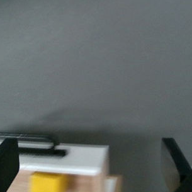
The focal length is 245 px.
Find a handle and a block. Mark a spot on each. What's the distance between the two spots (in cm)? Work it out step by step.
Handle: pixel (38, 151), depth ≈ 43.5 cm
Block: pixel (48, 187), depth ≈ 42.3 cm
Difference across the image ≈ 6.3 cm
Depth difference = 43.5 − 42.3 = 1.2 cm
Total distance = √(difference across the image² + depth difference²) = √(6.3² + 1.2²) = 6.4 cm
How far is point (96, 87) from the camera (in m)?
0.543
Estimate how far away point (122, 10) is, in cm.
51.4
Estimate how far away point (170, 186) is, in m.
0.129
